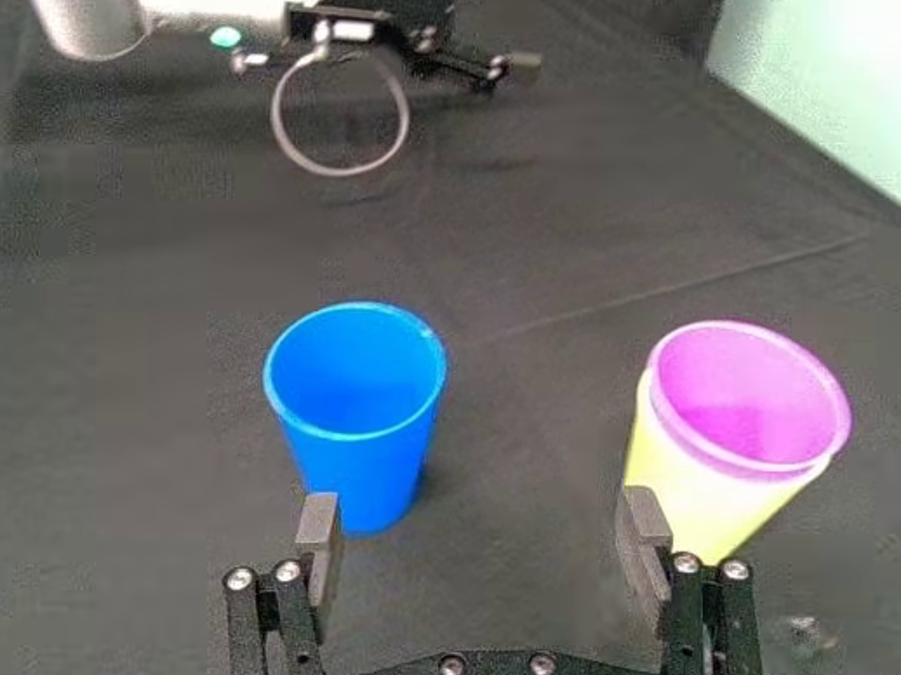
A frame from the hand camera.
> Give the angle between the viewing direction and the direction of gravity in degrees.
44°.
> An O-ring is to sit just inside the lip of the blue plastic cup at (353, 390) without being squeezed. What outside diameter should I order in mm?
60 millimeters.
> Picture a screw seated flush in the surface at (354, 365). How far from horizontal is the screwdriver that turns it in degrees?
7°.
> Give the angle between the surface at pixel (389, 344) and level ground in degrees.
84°.
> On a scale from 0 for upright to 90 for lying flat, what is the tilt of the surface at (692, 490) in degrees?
6°.
